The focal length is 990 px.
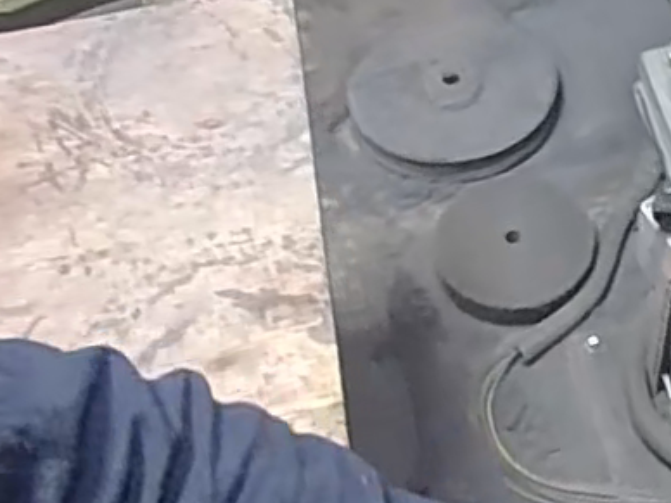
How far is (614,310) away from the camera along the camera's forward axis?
3.779 feet

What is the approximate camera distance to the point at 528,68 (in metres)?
1.321

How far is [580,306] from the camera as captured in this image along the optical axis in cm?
114.4

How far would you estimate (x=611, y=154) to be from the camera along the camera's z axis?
129.1 centimetres

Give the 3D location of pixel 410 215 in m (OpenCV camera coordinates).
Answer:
(0.098, -0.047, 1.290)

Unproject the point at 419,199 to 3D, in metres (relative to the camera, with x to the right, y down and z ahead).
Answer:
(0.110, -0.068, 1.298)

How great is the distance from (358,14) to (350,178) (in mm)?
320

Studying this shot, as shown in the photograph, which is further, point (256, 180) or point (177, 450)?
point (256, 180)

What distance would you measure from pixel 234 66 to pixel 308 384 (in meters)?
0.293

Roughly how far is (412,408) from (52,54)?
560 millimetres

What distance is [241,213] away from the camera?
2.305 ft

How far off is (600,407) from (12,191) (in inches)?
25.17

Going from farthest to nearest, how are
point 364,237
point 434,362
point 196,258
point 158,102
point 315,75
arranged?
point 315,75 → point 364,237 → point 434,362 → point 158,102 → point 196,258

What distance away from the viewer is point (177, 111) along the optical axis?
773 millimetres

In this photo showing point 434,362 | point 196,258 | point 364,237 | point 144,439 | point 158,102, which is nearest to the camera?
point 144,439

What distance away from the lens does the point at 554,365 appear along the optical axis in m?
1.117

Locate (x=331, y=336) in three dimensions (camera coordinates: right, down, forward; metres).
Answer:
(-0.002, 0.053, 0.635)

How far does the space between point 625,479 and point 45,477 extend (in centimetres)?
79.9

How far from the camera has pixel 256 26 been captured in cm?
80.6

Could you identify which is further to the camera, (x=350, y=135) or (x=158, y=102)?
(x=350, y=135)

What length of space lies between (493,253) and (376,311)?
0.161 meters

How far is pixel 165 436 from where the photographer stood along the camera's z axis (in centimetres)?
38.7

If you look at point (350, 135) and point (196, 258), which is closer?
point (196, 258)
